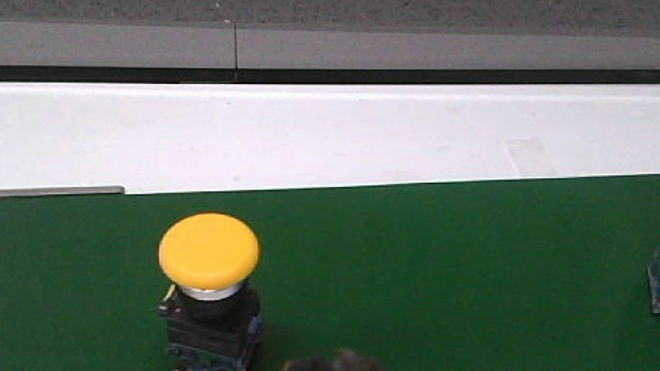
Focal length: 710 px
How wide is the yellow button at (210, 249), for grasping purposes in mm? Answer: 39
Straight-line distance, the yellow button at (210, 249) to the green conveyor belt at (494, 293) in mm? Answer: 159
